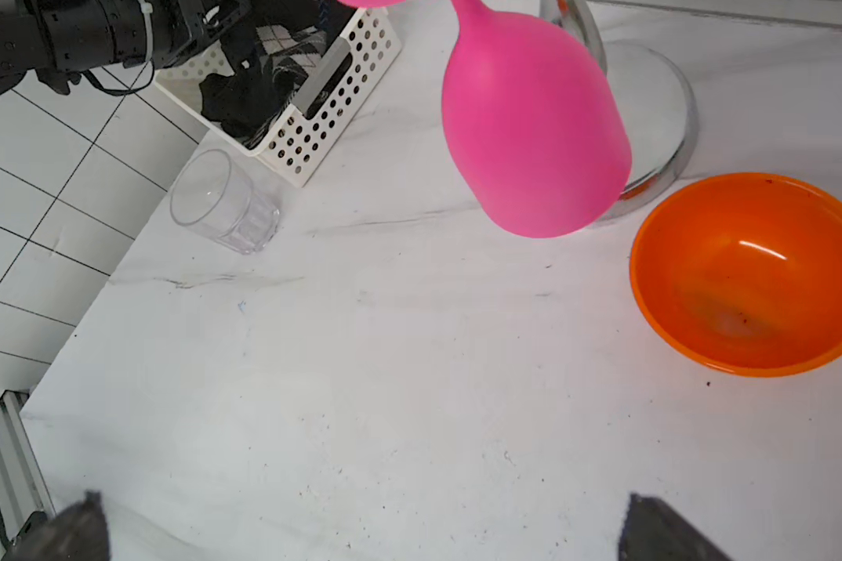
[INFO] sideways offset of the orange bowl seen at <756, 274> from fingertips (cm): right by 24
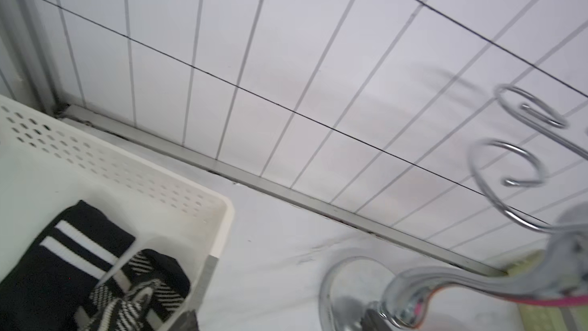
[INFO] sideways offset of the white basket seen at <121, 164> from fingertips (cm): left by 17
